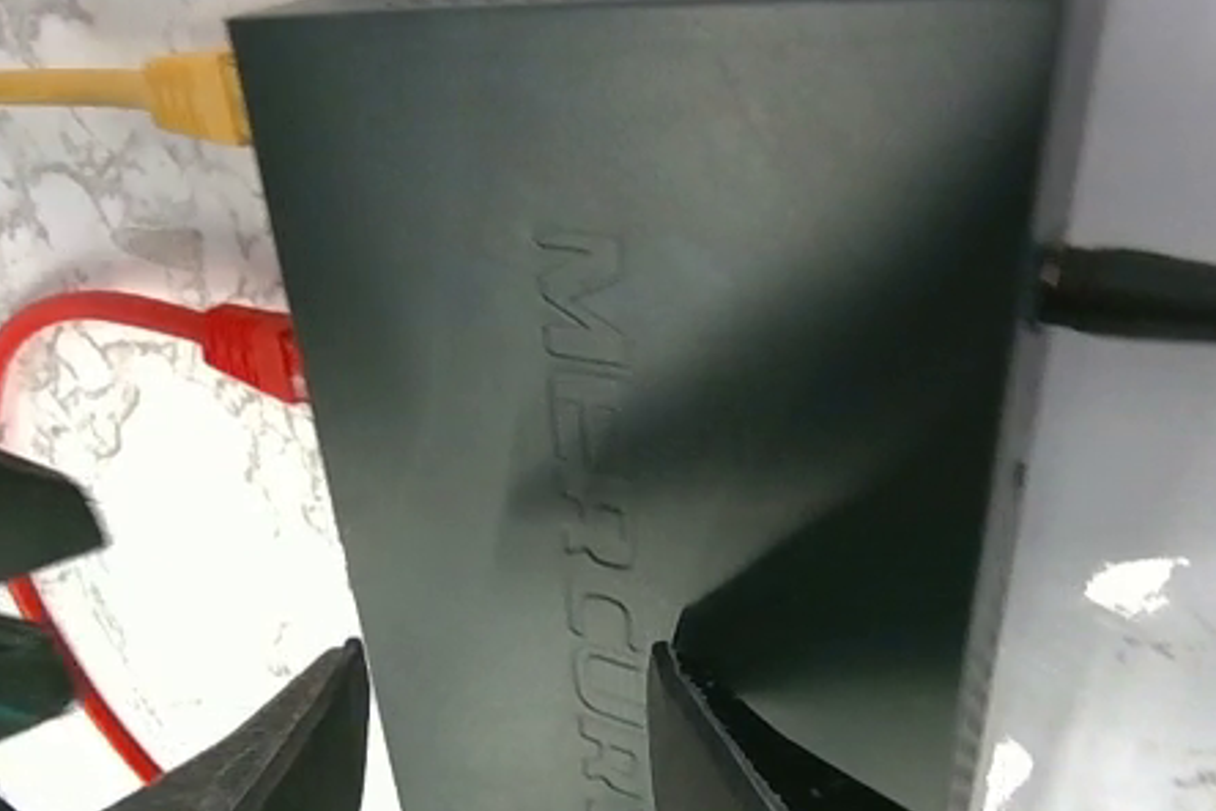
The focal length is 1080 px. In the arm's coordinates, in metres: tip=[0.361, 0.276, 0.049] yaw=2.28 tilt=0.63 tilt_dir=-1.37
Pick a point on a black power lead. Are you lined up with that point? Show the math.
Black power lead: at (1105, 291)
Going straight down, the gripper lands at: (556, 621)
Offset right in the picture ~ 0.058 m
Offset up in the picture ~ 0.061 m
Picture right, in the arm's axes = (cos(yaw), sin(yaw)) = (cos(2.28), sin(2.28)) = (-0.651, 0.759)
Picture up, in the arm's axes = (-sin(yaw), cos(yaw)) = (-0.759, -0.651)
Move = offset right * picture right + offset up * picture up = 0.058 * (-0.651, 0.759) + 0.061 * (-0.759, -0.651) = (-0.084, 0.004) m
Target = tip + move = (0.361, 0.276) + (-0.084, 0.004) = (0.277, 0.280) m
Length of the move = sqrt((-0.084)**2 + 0.004**2) = 0.084 m
Lined up (within 0.02 m)? 0.084 >= 0.02, so no
